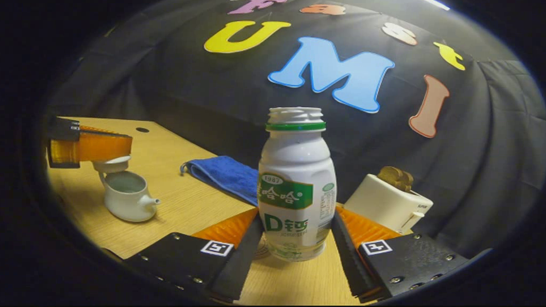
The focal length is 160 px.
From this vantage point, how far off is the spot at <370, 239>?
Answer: It's 7.3 centimeters away.
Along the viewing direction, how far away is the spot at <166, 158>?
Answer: Its depth is about 36.1 centimeters.
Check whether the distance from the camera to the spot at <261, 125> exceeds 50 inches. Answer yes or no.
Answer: No
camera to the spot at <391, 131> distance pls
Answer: Roughly 41.4 centimeters.
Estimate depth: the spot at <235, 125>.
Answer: Looks like 52.6 centimeters.
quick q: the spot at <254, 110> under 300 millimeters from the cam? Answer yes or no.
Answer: No
